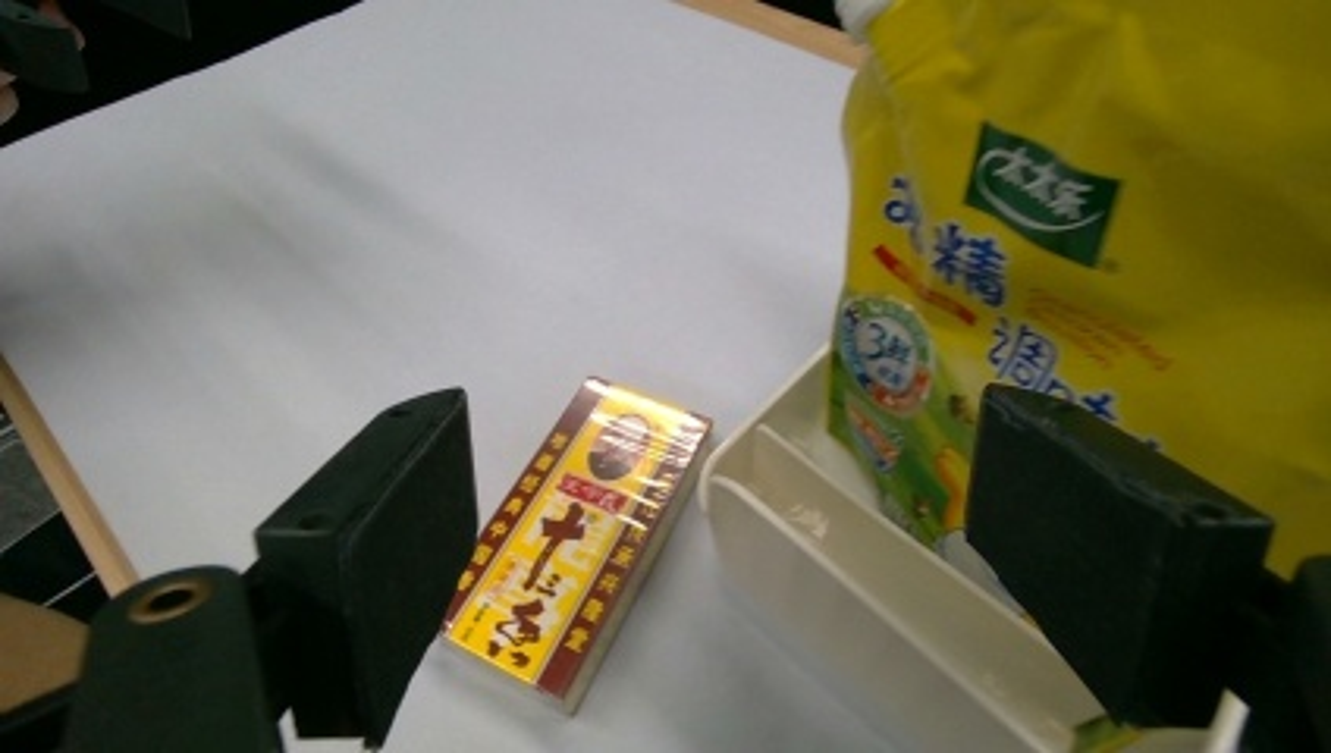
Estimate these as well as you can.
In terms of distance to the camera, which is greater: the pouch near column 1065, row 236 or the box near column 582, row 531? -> the box
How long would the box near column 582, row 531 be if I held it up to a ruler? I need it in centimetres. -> 11.6 cm
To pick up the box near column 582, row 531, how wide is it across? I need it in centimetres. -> 6.0 cm
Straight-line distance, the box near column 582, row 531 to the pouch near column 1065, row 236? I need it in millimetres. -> 185 mm
